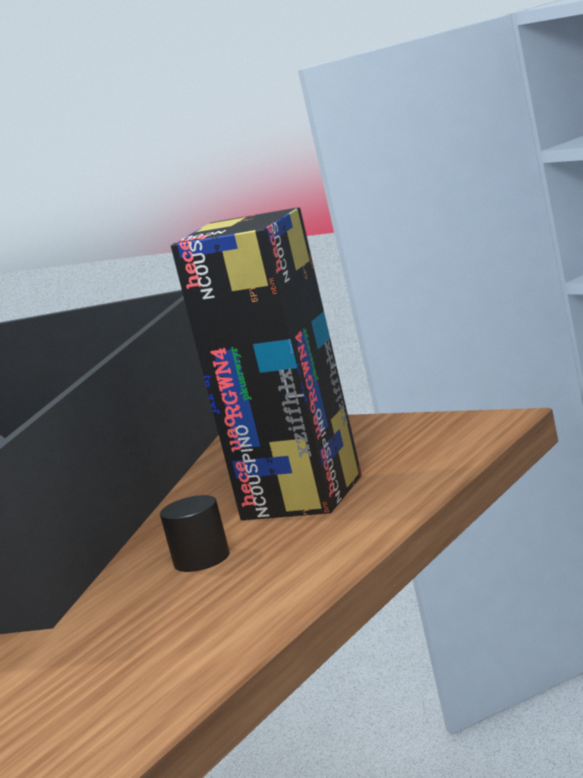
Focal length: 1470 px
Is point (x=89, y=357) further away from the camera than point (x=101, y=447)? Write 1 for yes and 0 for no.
1

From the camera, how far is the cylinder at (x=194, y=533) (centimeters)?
94.2 cm.

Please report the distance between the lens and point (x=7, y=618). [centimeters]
91.8 cm.

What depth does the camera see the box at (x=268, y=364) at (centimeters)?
97.4 cm.

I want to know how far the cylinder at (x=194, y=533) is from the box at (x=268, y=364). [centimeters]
12.3 cm.

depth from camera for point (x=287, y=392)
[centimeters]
97.5 cm.

